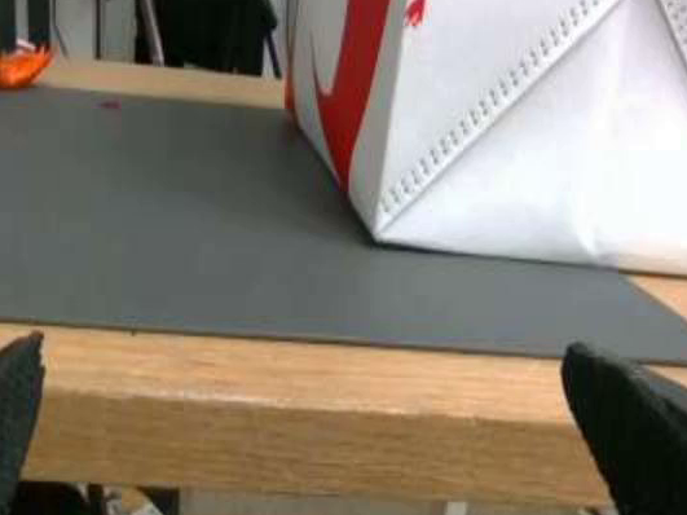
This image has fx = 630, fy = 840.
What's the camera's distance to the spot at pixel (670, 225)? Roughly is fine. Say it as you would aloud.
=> Thirty-one centimetres.
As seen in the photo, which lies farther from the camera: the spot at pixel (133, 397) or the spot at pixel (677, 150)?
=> The spot at pixel (677, 150).
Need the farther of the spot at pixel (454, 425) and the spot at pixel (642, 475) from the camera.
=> The spot at pixel (454, 425).
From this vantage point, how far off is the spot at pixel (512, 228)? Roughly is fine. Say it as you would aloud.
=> Twenty-nine centimetres.
